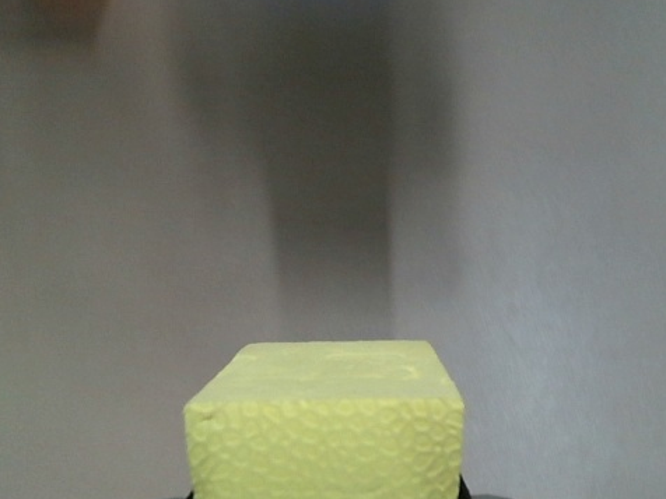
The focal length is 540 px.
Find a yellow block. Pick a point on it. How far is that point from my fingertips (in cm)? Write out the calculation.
Where the fingertips would meet: pixel (336, 463), depth ≈ 16.4 cm
Yellow block: pixel (328, 445), depth ≈ 10.9 cm
Forward = object depth - fingertip depth = 10.9 - 16.4 = -5.5 cm
Right of the fingertips ≈ 0.2 cm
Down from the fingertips ≈ -2.4 cm
Total distance = sqrt(forward^2 + right^2 + down^2) = sqrt((-5.5)^2 + 0.2^2 + (-2.4)^2) = 6.0 cm
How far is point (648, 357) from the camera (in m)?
0.282
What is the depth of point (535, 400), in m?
0.293
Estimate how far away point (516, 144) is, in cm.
27.4
